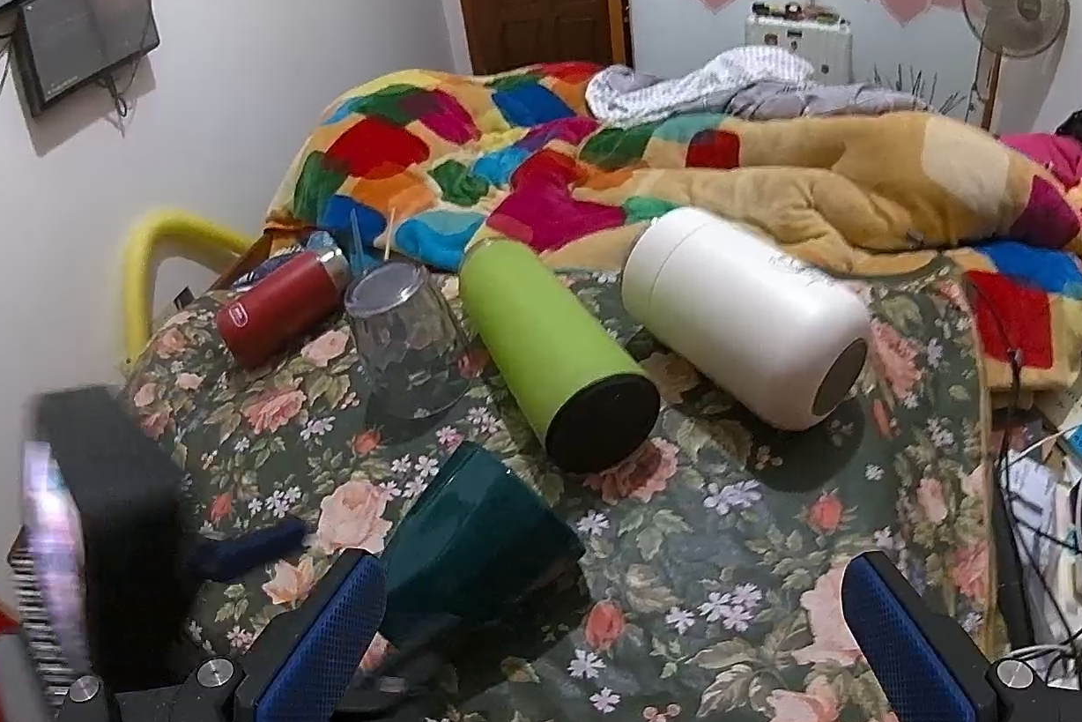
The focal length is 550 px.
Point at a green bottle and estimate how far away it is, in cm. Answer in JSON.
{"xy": [556, 352], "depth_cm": 27.0}
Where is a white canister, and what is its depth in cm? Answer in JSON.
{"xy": [750, 325], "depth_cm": 25.7}
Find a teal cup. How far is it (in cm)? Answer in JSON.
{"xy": [477, 537], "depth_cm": 19.8}
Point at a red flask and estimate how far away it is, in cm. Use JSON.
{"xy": [283, 308], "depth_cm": 38.3}
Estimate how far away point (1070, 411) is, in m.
0.505
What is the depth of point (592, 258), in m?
0.564
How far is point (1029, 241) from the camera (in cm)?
52.4
